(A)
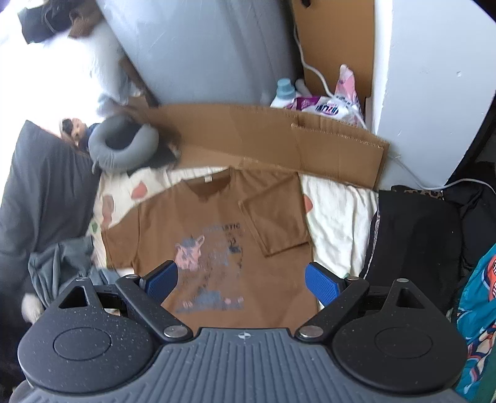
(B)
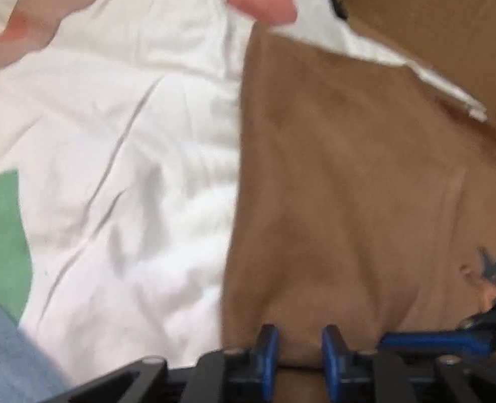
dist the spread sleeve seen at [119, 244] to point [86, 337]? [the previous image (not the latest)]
The distance is about 82.0 centimeters.
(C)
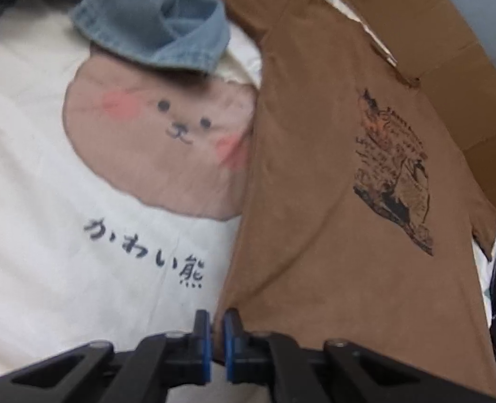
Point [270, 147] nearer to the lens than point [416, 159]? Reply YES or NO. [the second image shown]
YES
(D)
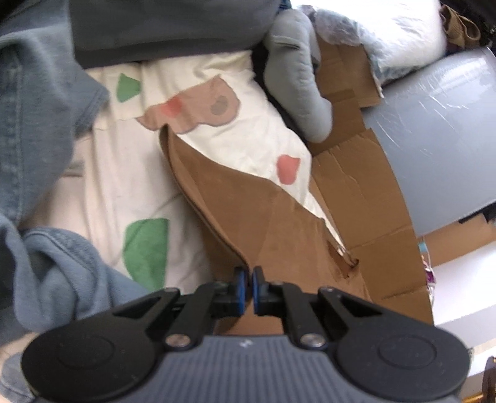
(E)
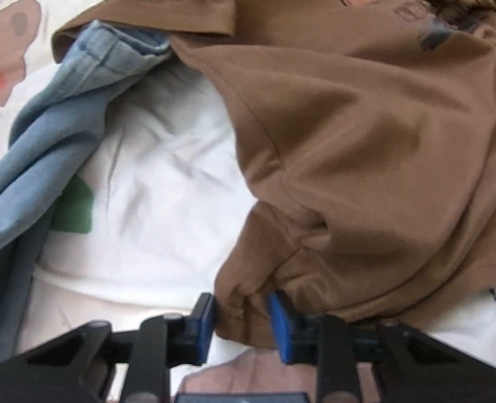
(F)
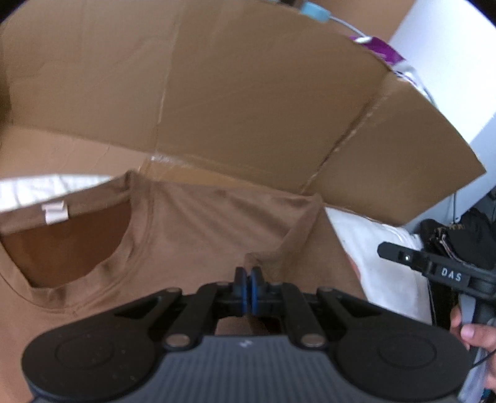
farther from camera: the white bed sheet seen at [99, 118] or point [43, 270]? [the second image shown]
The white bed sheet seen at [99, 118].
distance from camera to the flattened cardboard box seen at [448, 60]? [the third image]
69.9 centimeters from the camera.
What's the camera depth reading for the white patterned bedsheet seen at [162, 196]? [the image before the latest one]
That's 19.6 centimeters.
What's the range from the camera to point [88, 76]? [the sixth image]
It's about 18.2 centimeters away.
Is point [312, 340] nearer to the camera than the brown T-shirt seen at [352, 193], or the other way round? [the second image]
Point [312, 340] is closer to the camera.
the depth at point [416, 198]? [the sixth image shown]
It's roughly 27.3 centimeters from the lens.
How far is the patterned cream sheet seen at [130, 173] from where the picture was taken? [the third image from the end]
Approximately 20.3 centimeters.
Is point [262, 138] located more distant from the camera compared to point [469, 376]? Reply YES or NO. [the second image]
YES
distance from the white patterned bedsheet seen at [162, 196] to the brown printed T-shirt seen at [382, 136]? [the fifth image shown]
I get 12.7 centimeters.
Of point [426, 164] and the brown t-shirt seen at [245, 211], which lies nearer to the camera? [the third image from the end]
The brown t-shirt seen at [245, 211] is nearer.
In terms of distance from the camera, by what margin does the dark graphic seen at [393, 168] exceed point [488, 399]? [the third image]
Roughly 42.8 centimeters.
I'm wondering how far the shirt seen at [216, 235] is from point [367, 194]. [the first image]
roughly 45.6 centimeters
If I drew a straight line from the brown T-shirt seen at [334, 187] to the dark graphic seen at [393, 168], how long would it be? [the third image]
It's about 16.3 centimeters.
